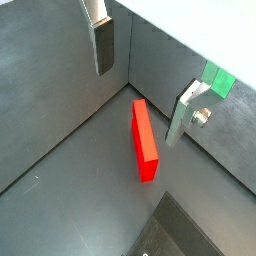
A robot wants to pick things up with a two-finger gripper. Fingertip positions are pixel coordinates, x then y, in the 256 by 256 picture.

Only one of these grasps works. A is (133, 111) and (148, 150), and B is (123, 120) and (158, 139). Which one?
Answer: B

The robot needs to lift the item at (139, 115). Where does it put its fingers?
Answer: [[131, 141], [154, 137]]

